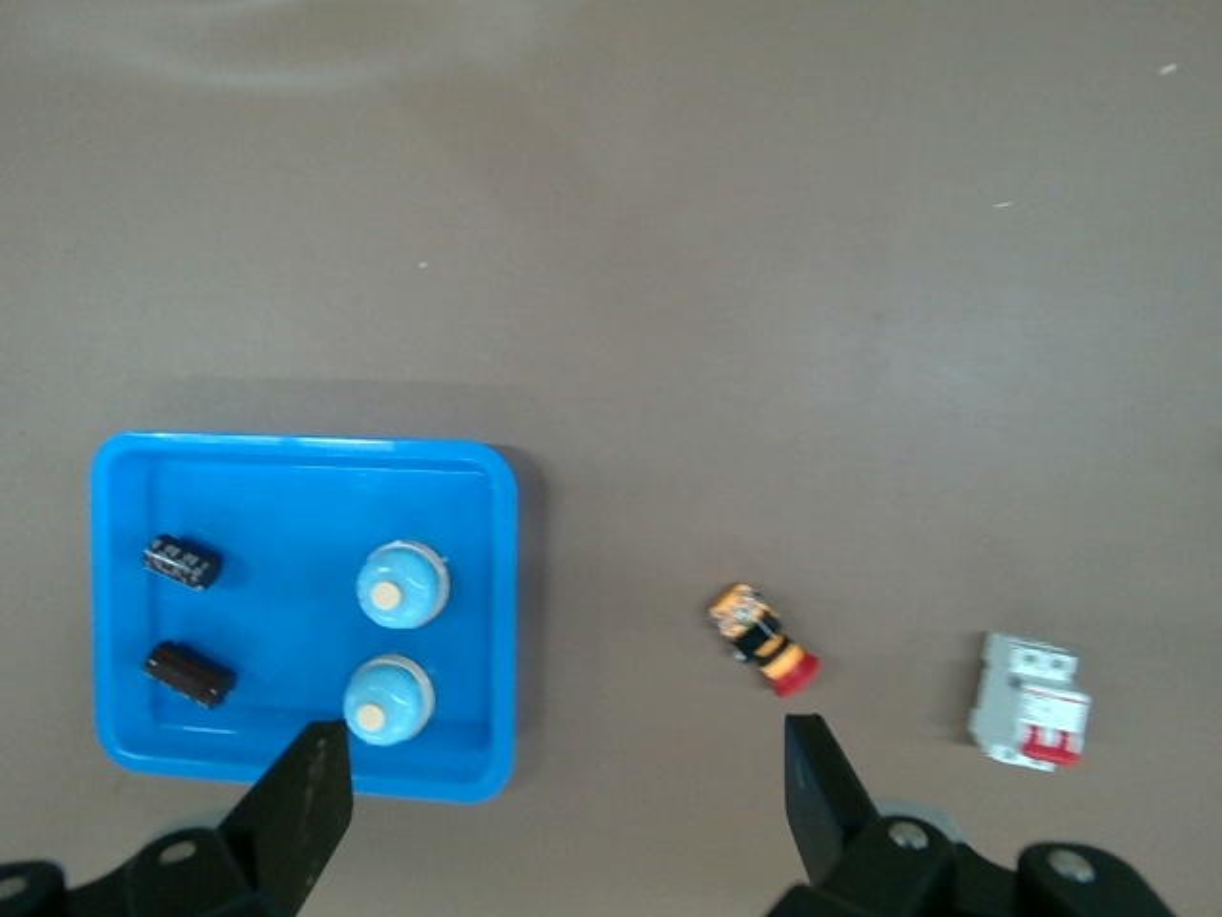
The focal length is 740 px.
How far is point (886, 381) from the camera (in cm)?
50.7
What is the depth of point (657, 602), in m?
0.536
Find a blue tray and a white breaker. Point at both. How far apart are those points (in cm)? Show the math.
Blue tray: at (294, 511), depth ≈ 56.3 cm
White breaker: at (1028, 717), depth ≈ 44.7 cm
Offset across the image ≈ 51.0 cm
Depth offset = 56.3 − 44.7 = 11.6 cm
Total distance = √(offset across the image² + depth offset²) = √(51.0² + 11.6²) = 52.3 cm
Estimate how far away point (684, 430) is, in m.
0.526
